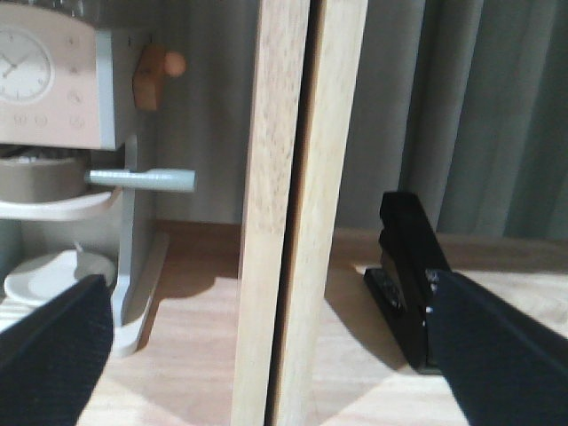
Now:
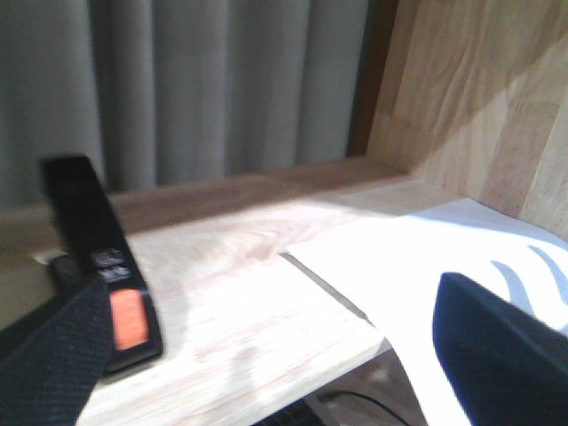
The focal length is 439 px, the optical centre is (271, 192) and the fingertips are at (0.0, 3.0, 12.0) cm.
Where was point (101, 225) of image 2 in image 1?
[429, 250]
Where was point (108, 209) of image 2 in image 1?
[434, 239]
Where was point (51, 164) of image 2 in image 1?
[389, 195]
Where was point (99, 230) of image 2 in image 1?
[428, 253]
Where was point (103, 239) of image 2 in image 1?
[430, 260]
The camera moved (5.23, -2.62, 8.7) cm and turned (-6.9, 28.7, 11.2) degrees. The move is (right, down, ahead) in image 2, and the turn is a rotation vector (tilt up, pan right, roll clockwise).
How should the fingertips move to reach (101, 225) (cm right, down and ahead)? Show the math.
Same point in image 1: (429, 250)
Lens distortion: small
Without the rotation = (429, 250) rotated by (6.9, -28.7, -11.2) degrees = (206, 186)
Parallax in x = 206 - 101 = 105 px
Pixels from centre = 206 - 271 = -65 px
Depth = (focal length * move right - pixels from centre * move ahead) / parallax = (439 * 5.23 - (-65) * 8.7) / 105 = (2295.97 - (-565.5)) / 105 = 2861.47 / 105 = 27.3 cm
Right of the camera = (x - centre x) * depth / focal length = (101 - 271) * 27.3 / 439 = -10.6 cm
Down from the camera = (y - centre y) * depth / focal length = (225 - 192) * 27.3 / 439 = 2.1 cm
From the fingertips = (right, down, depth) - fingertips = (-10.6, 2.1, 27.3) - (0.0, 3.0, 12.0) = (-10.6, -0.9, 15.3) cm
Between the fingers? no
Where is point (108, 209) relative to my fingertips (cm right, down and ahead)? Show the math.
Same point in image 1: (434, 239)
Lens distortion: small
Without the rotation = (434, 239) rotated by (6.9, -28.7, -11.2) degrees = (208, 175)
Parallax in x = 208 - 108 = 100 px
Pixels from centre = 208 - 271 = -63 px
Depth = (focal length * move right - pixels from centre * move ahead) / parallax = (439 * 5.23 - (-63) * 8.7) / 100 = (2295.97 - (-548.1)) / 100 = 2844.07 / 100 = 28.4 cm
Right of the camera = (x - centre x) * depth / focal length = (108 - 271) * 28.4 / 439 = -10.5 cm
Down from the camera = (y - centre y) * depth / focal length = (209 - 192) * 28.4 / 439 = 1.1 cm
From the fingertips = (right, down, depth) - fingertips = (-10.5, 1.1, 28.4) - (0.0, 3.0, 12.0) = (-10.5, -1.9, 16.4) cm
Between the fingers? no
